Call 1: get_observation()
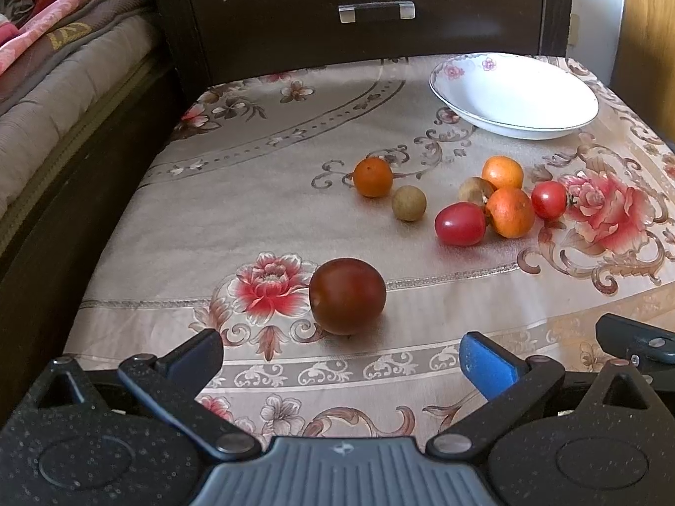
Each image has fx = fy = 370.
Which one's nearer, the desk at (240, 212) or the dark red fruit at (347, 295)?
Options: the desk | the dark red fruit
the dark red fruit

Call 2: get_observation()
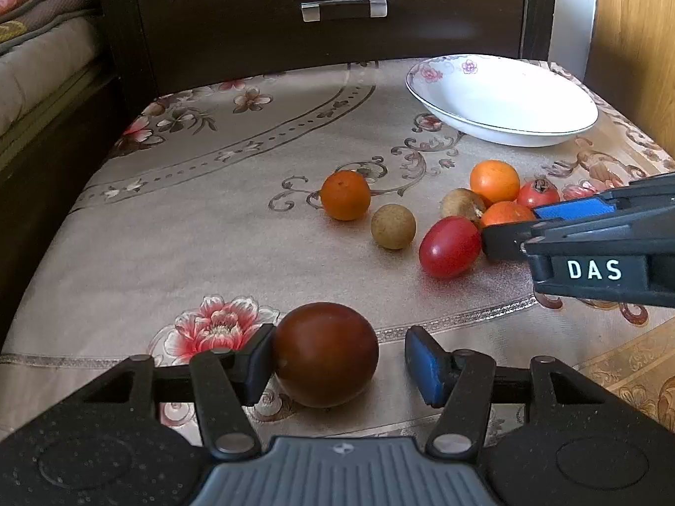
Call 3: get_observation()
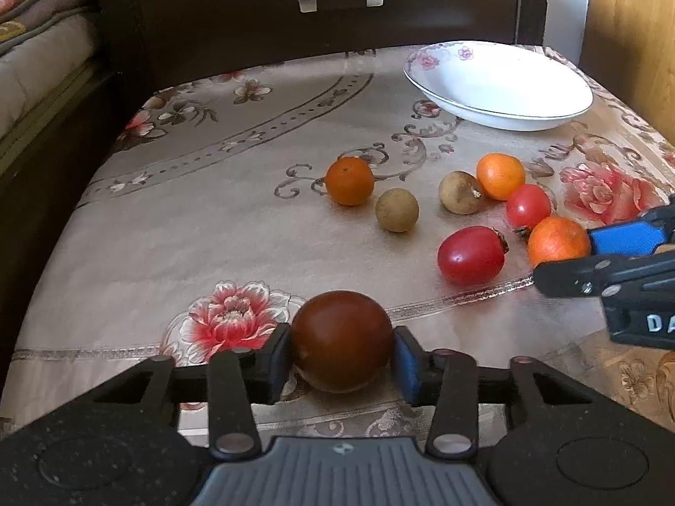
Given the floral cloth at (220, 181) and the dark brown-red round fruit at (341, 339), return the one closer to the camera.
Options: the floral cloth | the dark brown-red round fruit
the dark brown-red round fruit

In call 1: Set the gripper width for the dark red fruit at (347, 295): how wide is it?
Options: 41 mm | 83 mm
41 mm

